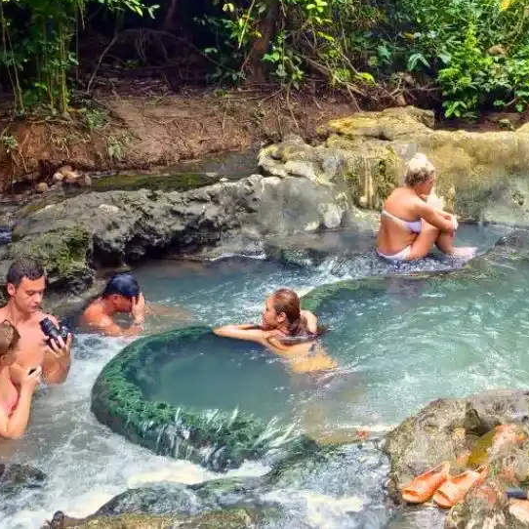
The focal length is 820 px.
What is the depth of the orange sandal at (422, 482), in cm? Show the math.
Endpoints: (401, 498), (449, 472)
Actual span ≈ 22.4 cm
Apparent span = √((449 - 401)² + (498 - 472)²) = 55 px
Distance = focal length · actual span / apparent span = 820 · 22.4 / 55 = 334.0 cm
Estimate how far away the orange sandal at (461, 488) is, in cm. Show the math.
Endpoints: (482, 468), (444, 508)
Actual span ≈ 22.3 cm
Apparent span = √((482 - 444)² + (508 - 468)²) = 55 px
Distance = focal length · actual span / apparent span = 820 · 22.3 / 55 = 332.5 cm
